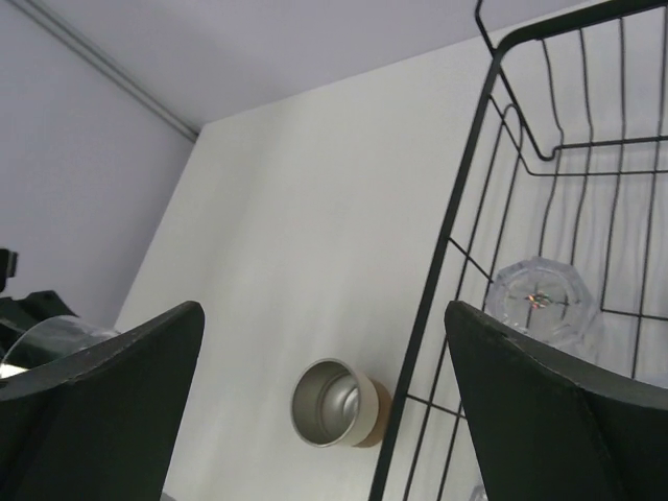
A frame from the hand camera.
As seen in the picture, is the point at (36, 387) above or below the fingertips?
below
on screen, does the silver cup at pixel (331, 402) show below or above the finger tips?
below
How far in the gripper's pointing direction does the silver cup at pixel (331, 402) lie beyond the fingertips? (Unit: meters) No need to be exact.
0.07
